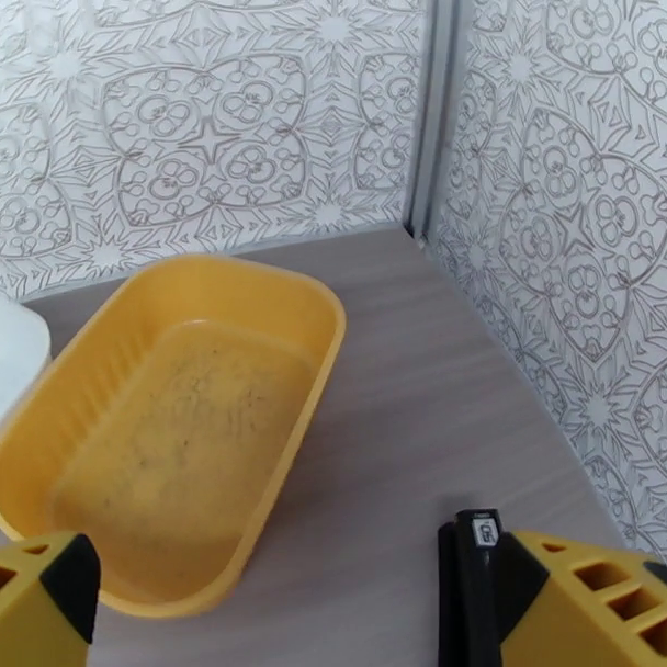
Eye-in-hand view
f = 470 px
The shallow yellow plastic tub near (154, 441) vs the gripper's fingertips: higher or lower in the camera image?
In the camera image, the shallow yellow plastic tub near (154, 441) appears higher than the gripper's fingertips.
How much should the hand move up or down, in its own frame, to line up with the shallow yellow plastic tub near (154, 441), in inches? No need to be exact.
Move 4 inches down.
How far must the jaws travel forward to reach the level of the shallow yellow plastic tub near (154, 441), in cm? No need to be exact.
The shallow yellow plastic tub near (154, 441): 18 centimeters.
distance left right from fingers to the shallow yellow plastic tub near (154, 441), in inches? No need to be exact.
It's 4 inches to the left.
